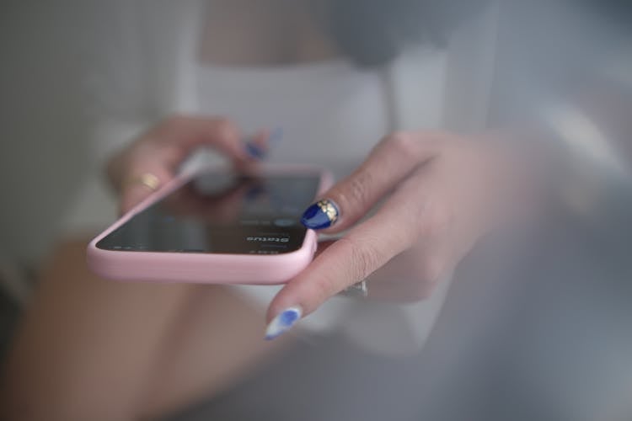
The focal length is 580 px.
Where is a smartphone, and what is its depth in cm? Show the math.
Position in the image: (215, 229)
Edges: (87, 256), (329, 183)
Size in the image = sqrt((329 - 87)^2 + (256 - 183)^2) = 253 px
True size: about 9.4 cm
Depth = focal length * true size / size in the image = 580 * 9.4 / 253 = 21.5 cm
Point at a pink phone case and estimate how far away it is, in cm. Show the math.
Position in the image: (203, 260)
Edges: (88, 265), (316, 238)
Size in the image = sqrt((316 - 88)^2 + (265 - 238)^2) = 230 px
True size: about 7.5 cm
Depth = focal length * true size / size in the image = 580 * 7.5 / 230 = 18.9 cm
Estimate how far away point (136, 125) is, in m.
0.321
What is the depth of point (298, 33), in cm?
26.4
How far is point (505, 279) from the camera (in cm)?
22.1
